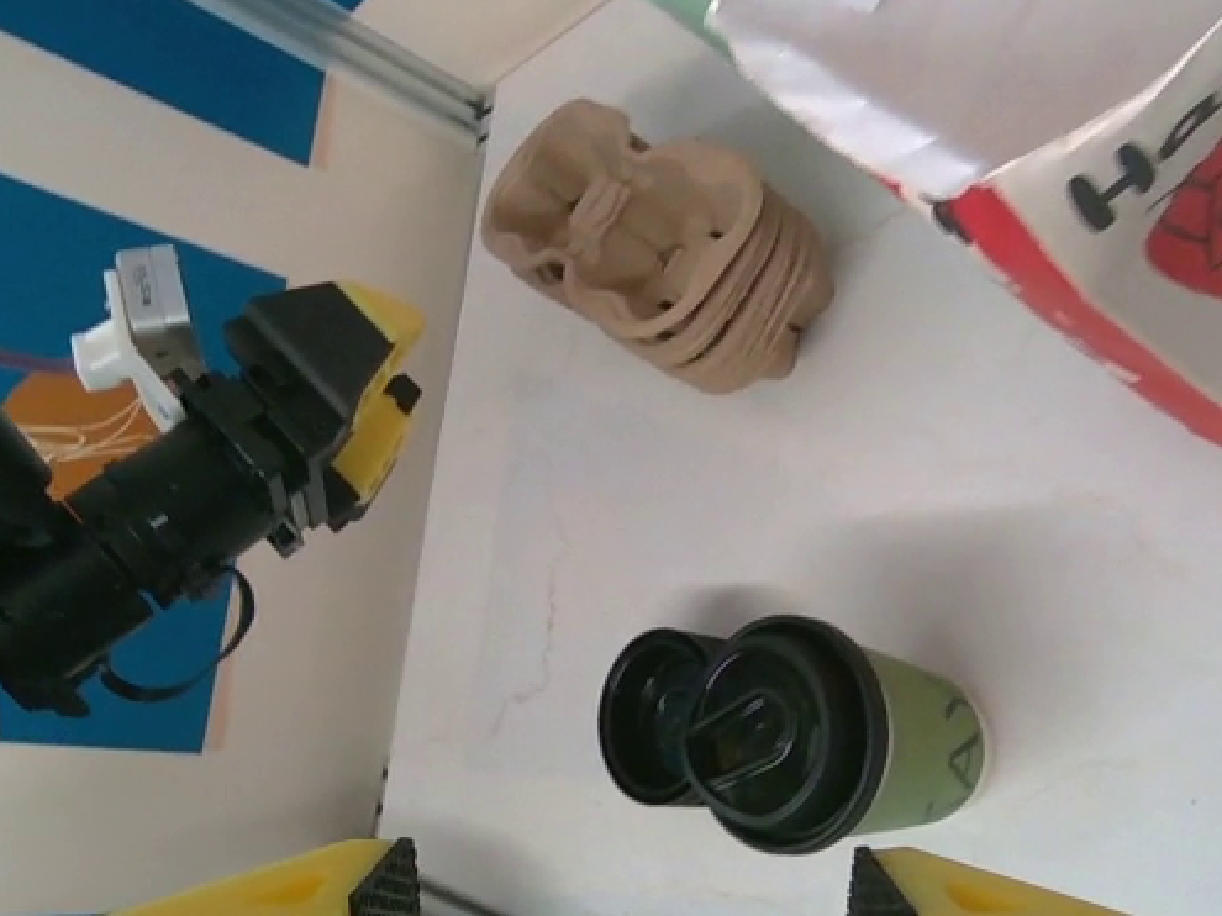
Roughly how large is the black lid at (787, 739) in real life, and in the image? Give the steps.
Real size ~ 8.6 cm
Endpoints: (787, 618), (787, 853)
Size in pixels = 853 - 618 = 235 px
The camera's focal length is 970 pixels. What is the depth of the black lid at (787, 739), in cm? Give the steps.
Distance from the camera = focal length * real size / size in pixels = 970 * 8.6 / 235 = 35.5 cm
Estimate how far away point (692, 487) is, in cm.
59.1
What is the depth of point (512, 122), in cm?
87.1
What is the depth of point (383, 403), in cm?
44.9
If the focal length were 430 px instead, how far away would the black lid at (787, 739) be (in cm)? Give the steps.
Distance from the camera = focal length * real size / size in pixels = 430 * 8.6 / 235 = 15.7 cm
